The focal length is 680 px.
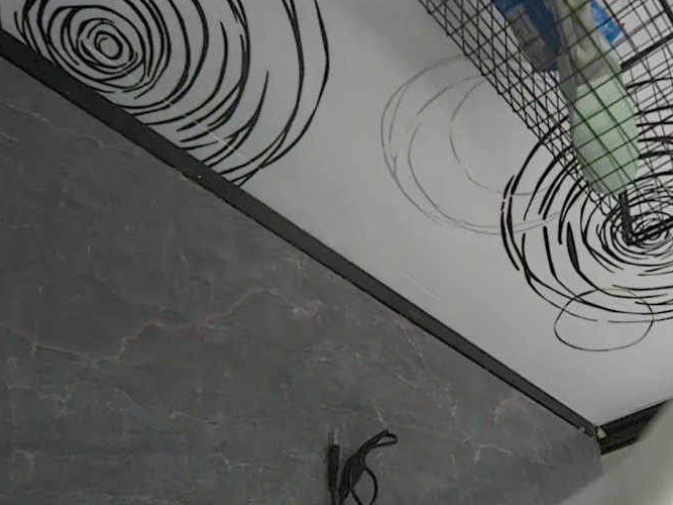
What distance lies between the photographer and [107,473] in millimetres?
449

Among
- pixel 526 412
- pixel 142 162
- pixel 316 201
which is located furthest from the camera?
pixel 526 412

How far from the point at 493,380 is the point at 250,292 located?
0.322m

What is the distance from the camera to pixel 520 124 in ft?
1.890

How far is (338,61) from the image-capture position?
1.837 ft

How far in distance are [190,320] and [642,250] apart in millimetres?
445

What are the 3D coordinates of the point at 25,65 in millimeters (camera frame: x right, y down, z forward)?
(-211, -124, 554)

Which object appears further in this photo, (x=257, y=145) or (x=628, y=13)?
(x=257, y=145)

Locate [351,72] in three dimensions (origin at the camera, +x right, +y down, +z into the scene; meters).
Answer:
(0.018, -0.136, 0.566)

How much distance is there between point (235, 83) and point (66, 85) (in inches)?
4.72

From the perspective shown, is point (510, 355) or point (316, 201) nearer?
point (316, 201)

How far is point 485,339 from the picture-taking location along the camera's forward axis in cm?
78.5

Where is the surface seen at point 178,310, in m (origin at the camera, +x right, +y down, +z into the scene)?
(-0.107, 0.041, 0.529)

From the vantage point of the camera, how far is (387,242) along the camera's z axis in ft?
2.272

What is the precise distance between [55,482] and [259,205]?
0.294 m

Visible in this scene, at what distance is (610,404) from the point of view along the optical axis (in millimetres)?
865

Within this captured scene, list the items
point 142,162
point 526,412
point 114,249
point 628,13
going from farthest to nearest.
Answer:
point 526,412, point 142,162, point 114,249, point 628,13

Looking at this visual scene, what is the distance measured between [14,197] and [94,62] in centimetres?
14.2

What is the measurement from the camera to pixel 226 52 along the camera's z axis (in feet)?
1.862

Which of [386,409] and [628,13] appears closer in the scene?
[628,13]

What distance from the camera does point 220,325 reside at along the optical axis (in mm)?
548

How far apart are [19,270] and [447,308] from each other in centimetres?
42.4

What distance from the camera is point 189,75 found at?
0.585 m
